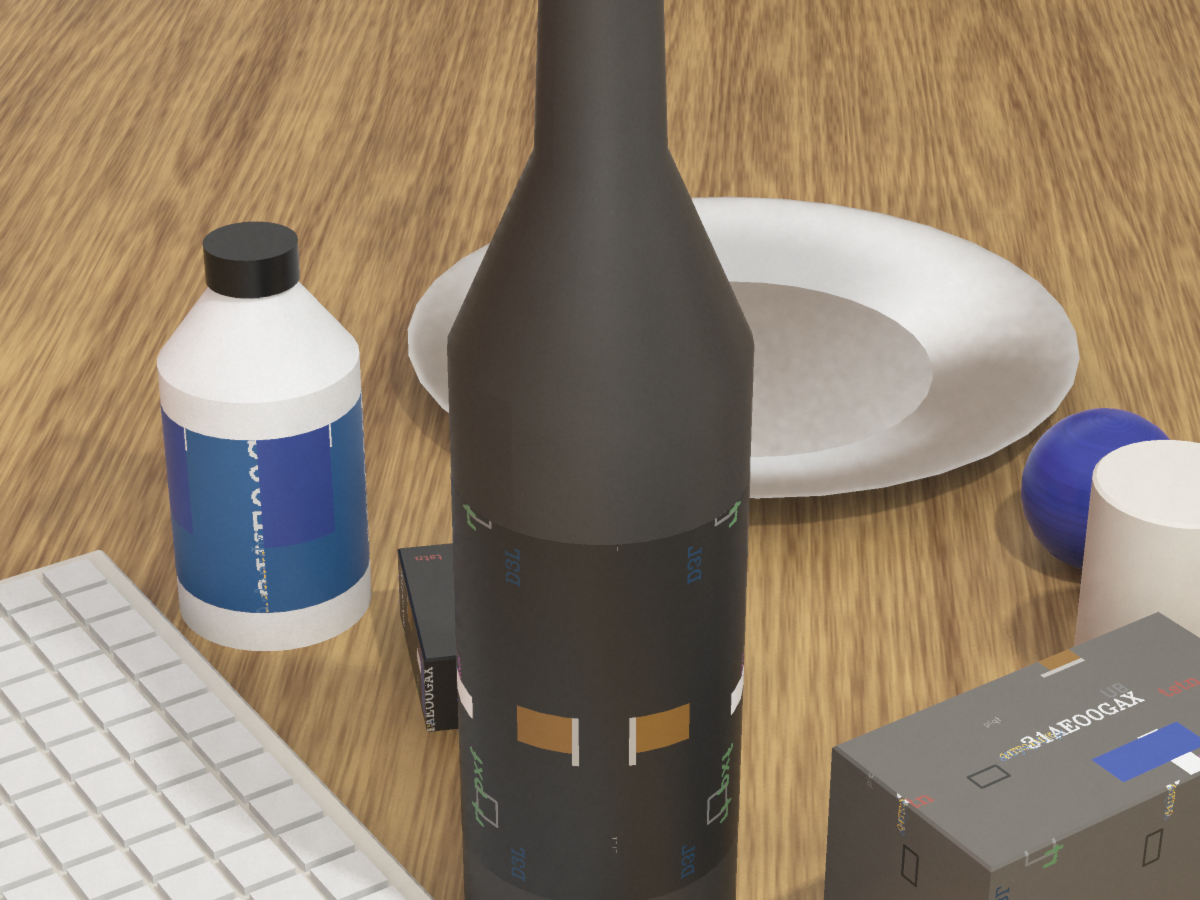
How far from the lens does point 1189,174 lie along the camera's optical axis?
1201 mm

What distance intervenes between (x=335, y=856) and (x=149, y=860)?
5.2 cm

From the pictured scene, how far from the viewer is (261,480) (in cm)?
81.8

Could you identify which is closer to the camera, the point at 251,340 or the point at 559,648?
the point at 559,648

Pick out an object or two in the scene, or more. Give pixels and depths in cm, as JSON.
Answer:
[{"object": "bottle", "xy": [264, 452], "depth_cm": 81.4}]

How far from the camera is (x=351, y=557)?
85.2 centimetres

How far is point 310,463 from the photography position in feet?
2.695

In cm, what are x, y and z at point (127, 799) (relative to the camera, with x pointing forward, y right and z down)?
(75.3, -13.8, 10.2)

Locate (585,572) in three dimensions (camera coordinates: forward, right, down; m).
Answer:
(0.624, -0.004, 0.030)

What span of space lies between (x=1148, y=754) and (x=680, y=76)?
706mm

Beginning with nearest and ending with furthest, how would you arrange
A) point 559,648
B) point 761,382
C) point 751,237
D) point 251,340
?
point 559,648
point 251,340
point 761,382
point 751,237

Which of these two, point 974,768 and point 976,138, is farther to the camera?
point 976,138

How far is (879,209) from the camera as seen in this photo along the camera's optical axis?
3.824ft

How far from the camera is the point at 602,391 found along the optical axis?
1.976 feet

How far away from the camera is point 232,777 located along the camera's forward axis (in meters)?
0.761

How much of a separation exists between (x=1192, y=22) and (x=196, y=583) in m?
0.752

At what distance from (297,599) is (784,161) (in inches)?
17.92

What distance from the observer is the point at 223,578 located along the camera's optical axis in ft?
2.752
